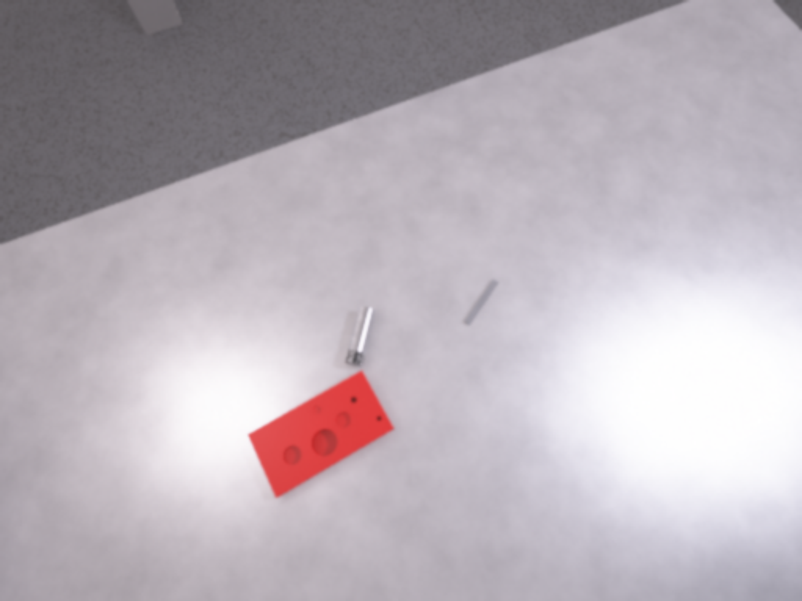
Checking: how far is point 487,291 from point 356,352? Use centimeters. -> Approx. 18.3 cm
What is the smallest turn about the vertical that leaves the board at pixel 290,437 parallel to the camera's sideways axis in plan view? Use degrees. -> Approx. 30°
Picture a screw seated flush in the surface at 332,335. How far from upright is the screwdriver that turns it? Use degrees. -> Approx. 0°
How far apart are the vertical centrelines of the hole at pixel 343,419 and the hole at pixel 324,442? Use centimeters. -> Approx. 3.1 cm
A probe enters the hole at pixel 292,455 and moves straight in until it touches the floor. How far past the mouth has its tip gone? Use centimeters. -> Approx. 0.8 cm
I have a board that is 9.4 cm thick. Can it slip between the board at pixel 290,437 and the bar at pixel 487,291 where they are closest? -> Yes
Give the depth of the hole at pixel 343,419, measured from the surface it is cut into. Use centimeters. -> Approx. 0.6 cm
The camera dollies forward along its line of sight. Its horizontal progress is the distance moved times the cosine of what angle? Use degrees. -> Approx. 70°
